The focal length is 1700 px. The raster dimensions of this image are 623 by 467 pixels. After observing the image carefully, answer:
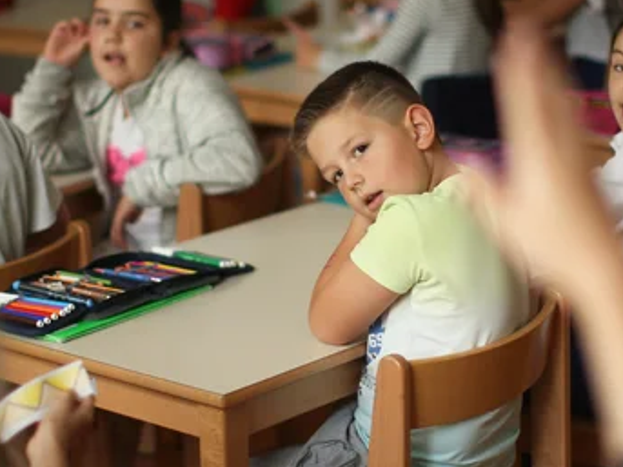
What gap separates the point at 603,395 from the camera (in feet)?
2.95

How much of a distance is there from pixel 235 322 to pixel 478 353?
1.60 feet

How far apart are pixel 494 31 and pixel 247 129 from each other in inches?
45.9

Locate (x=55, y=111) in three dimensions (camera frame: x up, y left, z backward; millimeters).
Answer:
(257, 541, -3605)

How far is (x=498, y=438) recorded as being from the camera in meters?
2.39

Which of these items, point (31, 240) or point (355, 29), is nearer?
point (31, 240)

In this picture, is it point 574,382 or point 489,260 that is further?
point 574,382

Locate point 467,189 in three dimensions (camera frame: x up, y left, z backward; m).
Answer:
(0.06, -0.22, -2.34)

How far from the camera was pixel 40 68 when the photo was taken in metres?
3.57

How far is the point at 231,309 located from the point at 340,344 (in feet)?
0.82

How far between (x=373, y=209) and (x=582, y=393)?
61 centimetres

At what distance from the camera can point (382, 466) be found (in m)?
2.19

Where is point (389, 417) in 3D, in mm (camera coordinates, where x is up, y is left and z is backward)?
(-231, -98, -2132)

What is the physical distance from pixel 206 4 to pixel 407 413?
371 cm

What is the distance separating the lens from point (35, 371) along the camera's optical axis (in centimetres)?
245

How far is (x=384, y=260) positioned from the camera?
2281mm

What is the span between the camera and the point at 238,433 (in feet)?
7.33

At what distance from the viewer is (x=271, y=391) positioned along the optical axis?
7.50 ft

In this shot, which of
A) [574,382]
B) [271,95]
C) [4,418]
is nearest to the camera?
[4,418]

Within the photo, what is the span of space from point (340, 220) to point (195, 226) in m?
0.34

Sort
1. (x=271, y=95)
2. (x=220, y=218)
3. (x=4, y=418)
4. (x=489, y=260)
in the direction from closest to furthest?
(x=4, y=418), (x=489, y=260), (x=220, y=218), (x=271, y=95)

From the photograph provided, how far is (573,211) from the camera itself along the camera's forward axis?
81 cm

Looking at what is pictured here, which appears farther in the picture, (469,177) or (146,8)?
(146,8)
